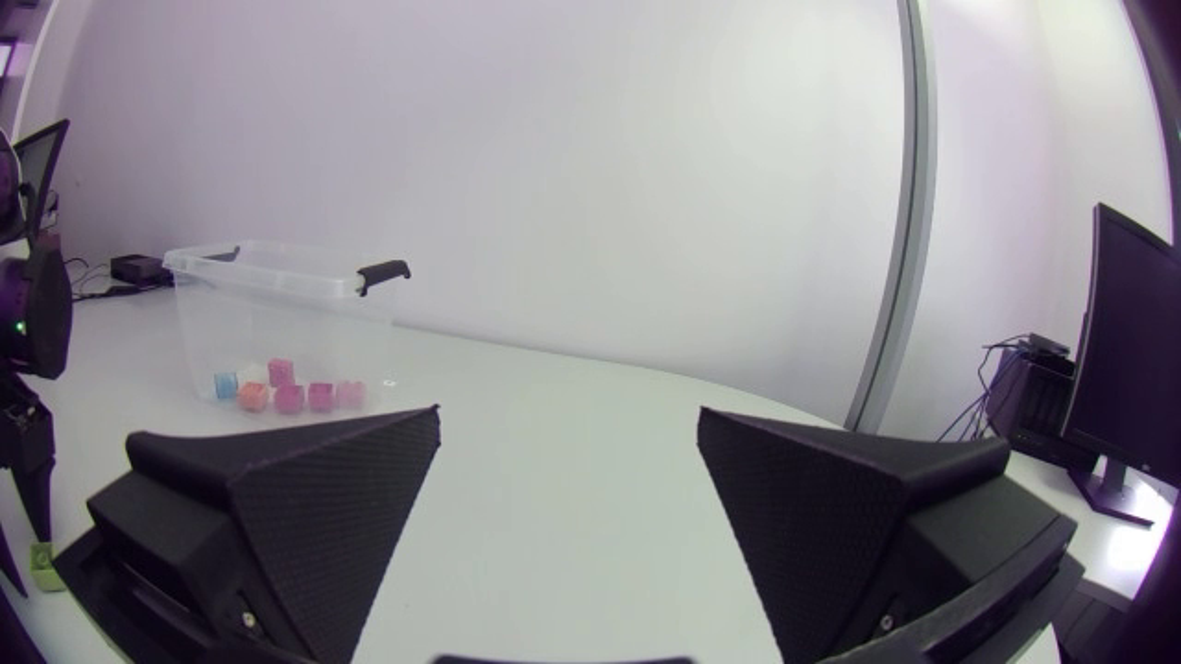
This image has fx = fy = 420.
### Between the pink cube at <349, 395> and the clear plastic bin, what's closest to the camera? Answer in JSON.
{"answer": "clear plastic bin"}

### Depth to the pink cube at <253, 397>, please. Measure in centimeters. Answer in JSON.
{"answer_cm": 35.4}

